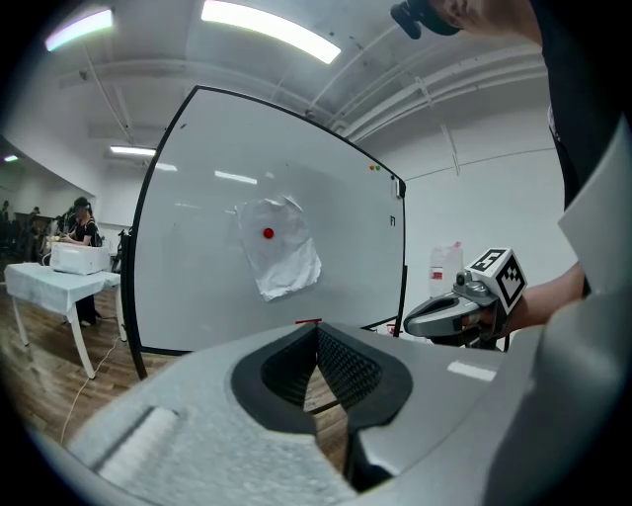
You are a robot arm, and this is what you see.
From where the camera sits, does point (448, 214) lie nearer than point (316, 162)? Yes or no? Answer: No.
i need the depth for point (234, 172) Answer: It's roughly 39.2 cm from the lens.
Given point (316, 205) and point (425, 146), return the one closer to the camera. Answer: Point (316, 205) is nearer.
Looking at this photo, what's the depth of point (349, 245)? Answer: 61.3 cm from the camera.
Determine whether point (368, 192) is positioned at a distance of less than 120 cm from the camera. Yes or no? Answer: Yes.
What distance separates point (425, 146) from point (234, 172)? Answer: It's about 201.7 cm.
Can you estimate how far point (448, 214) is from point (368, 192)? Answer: Straight line: 106.7 cm.
